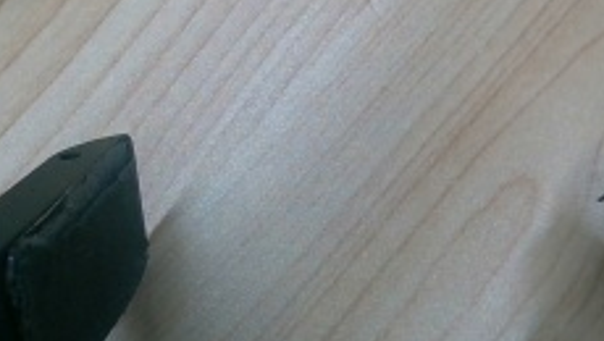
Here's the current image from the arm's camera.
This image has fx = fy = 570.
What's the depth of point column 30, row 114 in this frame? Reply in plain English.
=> The estimated depth of point column 30, row 114 from the camera is 115 millimeters.
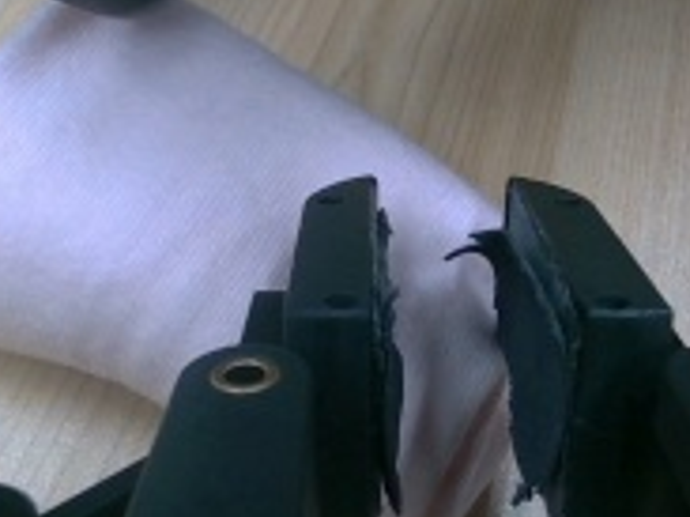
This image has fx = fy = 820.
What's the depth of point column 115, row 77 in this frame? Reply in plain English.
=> The estimated depth of point column 115, row 77 from the camera is 113 millimeters.
